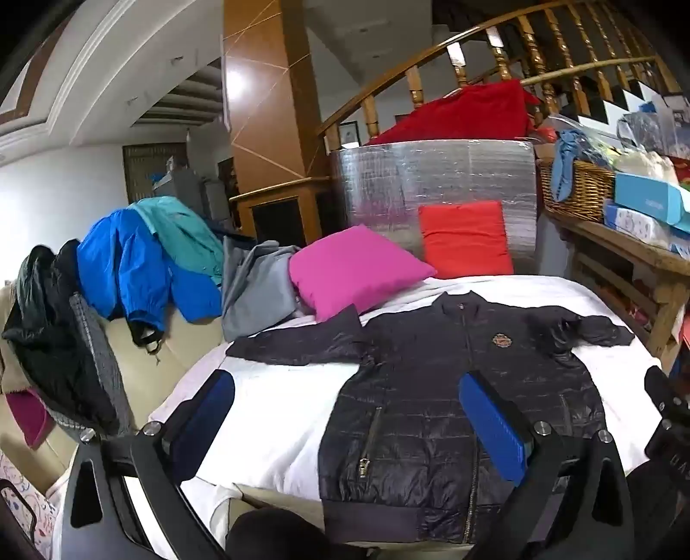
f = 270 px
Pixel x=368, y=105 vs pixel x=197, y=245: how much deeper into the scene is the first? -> 28.8 cm
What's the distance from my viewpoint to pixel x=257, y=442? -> 41.8 cm
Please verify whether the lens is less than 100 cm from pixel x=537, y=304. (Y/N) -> Y
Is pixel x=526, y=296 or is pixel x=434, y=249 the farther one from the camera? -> Pixel x=434, y=249
